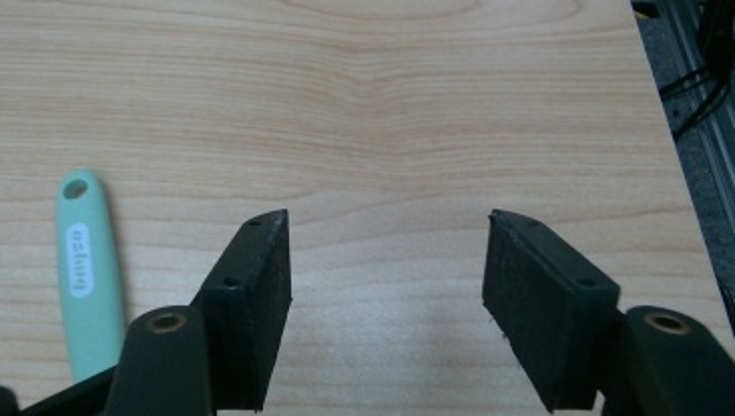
farther one between pixel [25, 346] and pixel [326, 63] ... pixel [326, 63]
camera depth of the handle located at [89, 276] ... 12.7 cm
pixel [328, 183] distance from viewpoint ... 15.0 cm
